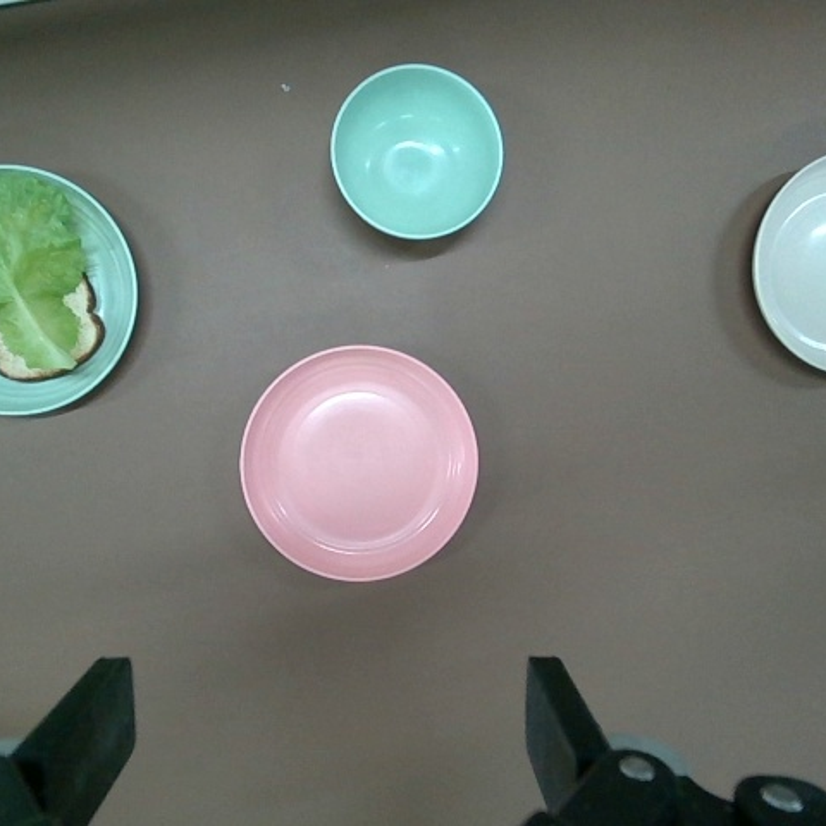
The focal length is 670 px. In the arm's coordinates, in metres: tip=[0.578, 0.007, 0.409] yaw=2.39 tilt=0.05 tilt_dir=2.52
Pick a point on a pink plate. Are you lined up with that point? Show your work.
Pink plate: at (358, 468)
Going straight down, the gripper lands at: (336, 455)
Offset right in the image ≈ 0.019 m
Offset up in the image ≈ -0.012 m
Image right, in the arm's axes = (cos(yaw), sin(yaw)) = (cos(2.39), sin(2.39)) = (-0.731, 0.683)
Image up, in the arm's axes = (-sin(yaw), cos(yaw)) = (-0.683, -0.731)
Move = offset right * image right + offset up * image up = 0.019 * (-0.731, 0.683) + (-0.012) * (-0.683, -0.731) = (-0.006, 0.022) m
Target = tip + move = (0.578, 0.007) + (-0.006, 0.022) = (0.572, 0.029) m
Length of the move = sqrt((-0.006)^2 + 0.022^2) = 0.023 m
Lined up (within 0.02 m)? 0.023 >= 0.02, so no
